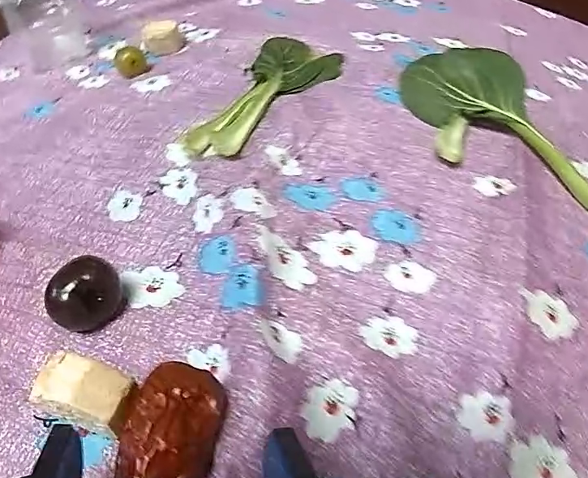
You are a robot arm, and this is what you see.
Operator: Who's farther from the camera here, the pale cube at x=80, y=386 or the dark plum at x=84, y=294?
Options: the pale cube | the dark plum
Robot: the dark plum
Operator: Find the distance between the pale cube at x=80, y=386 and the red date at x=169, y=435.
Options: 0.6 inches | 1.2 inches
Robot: 1.2 inches
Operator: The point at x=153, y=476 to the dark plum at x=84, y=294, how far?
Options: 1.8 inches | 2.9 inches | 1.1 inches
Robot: 2.9 inches
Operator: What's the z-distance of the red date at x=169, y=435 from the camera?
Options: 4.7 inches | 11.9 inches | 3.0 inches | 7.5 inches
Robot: 4.7 inches
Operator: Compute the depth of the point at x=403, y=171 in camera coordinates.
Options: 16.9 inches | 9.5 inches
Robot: 9.5 inches
